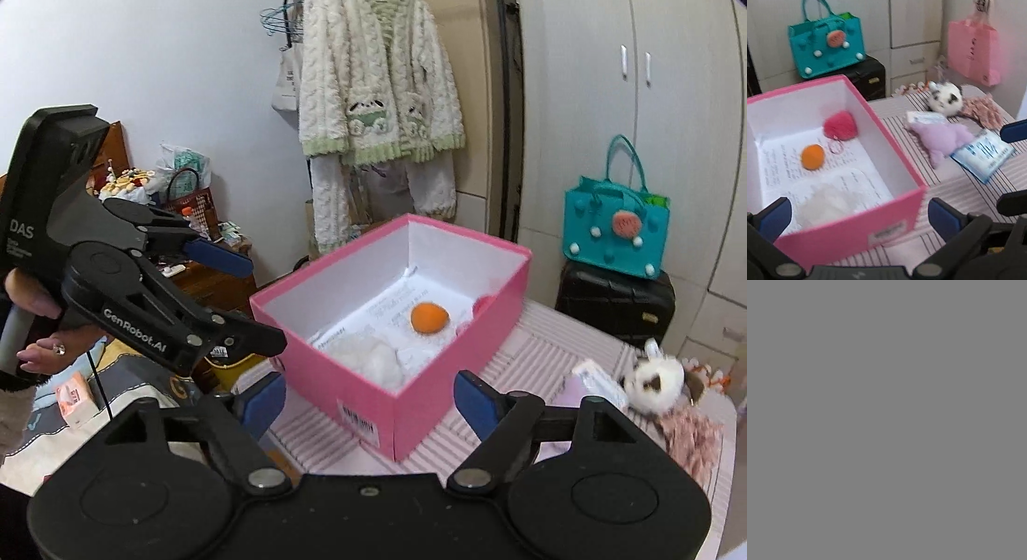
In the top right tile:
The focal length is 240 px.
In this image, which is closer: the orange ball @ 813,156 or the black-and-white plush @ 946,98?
the orange ball
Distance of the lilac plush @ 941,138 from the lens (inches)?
~16.2 inches
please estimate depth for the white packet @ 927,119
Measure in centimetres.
~47.1 centimetres
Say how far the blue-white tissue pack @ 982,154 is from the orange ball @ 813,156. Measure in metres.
~0.306 metres
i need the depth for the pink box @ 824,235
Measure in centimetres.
~22.6 centimetres
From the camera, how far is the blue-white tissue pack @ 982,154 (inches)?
~15.6 inches
